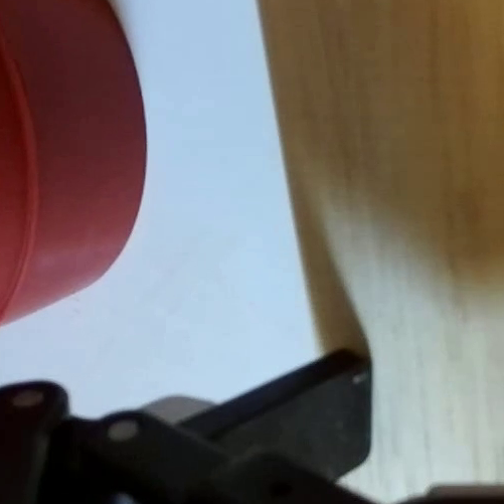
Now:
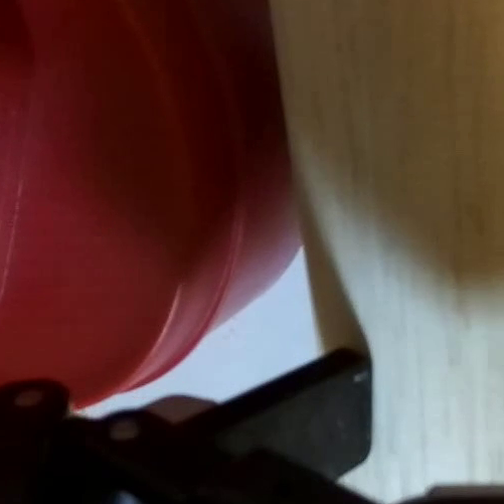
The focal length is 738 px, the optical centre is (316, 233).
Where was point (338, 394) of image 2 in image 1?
on the gripper
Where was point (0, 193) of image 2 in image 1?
out of view
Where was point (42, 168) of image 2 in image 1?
out of view
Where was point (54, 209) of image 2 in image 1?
out of view
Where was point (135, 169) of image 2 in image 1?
out of view
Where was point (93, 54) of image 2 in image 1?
out of view
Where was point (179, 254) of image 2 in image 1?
out of view
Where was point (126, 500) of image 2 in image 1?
on the gripper
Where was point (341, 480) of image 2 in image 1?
on the gripper
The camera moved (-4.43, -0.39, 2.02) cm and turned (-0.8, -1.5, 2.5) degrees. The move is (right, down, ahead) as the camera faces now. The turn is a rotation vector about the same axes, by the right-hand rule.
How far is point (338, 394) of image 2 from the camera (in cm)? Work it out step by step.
Same point in image 1: it moves with the camera, so can't triangulate
Estimated depth ≈ 12.7 cm
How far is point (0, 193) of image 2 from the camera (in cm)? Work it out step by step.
Same point in image 1: out of view, so can't triangulate
Estimated depth ≈ 15.1 cm
